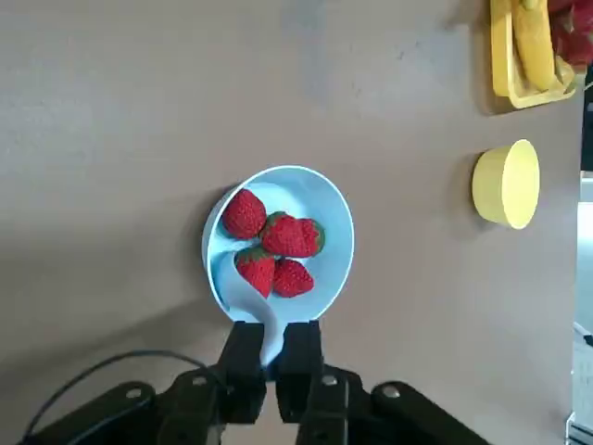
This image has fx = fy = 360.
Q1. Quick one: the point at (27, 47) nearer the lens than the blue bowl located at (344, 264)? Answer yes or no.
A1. Yes

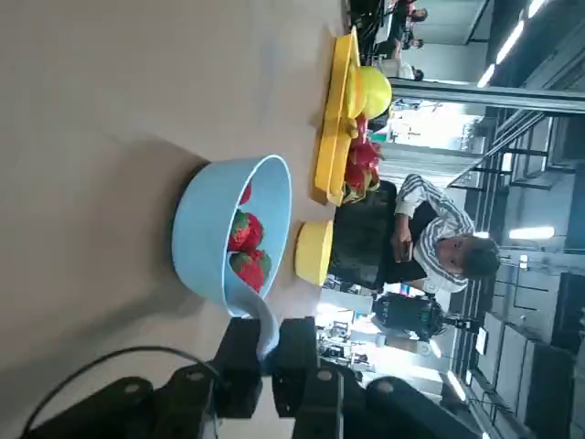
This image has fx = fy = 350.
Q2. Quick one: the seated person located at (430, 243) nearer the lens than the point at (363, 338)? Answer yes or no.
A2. Yes

